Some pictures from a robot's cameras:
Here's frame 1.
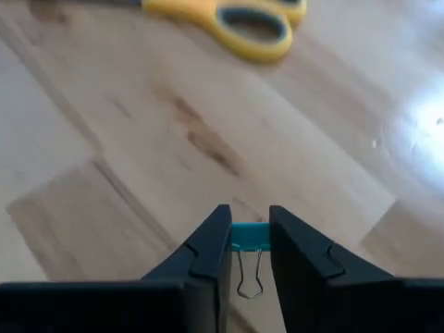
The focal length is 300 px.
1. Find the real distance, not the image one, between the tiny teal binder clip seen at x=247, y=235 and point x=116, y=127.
76 millimetres
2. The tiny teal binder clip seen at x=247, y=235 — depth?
105 millimetres
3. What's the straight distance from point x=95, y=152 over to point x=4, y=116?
46 millimetres
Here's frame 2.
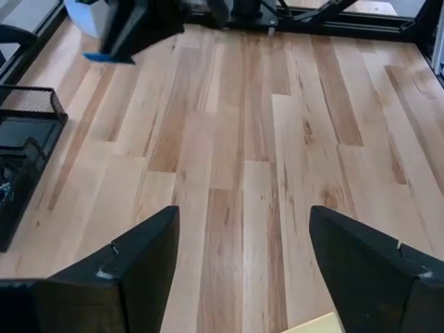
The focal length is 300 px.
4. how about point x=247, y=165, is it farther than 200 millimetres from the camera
Yes
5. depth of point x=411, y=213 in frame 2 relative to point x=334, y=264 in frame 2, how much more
284 millimetres
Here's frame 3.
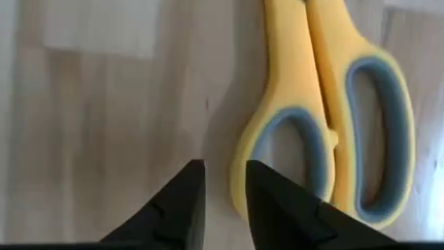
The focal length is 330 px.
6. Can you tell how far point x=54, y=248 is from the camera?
34 millimetres
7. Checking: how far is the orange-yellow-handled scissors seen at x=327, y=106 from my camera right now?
126 millimetres
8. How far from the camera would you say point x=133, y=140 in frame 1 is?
133 millimetres
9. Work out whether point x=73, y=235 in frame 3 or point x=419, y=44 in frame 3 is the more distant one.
Point x=419, y=44 in frame 3
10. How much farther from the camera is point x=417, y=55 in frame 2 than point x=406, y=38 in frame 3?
464 millimetres
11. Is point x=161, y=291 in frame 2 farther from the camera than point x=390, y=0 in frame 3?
No
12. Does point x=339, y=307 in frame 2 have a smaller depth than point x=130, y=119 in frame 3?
Yes
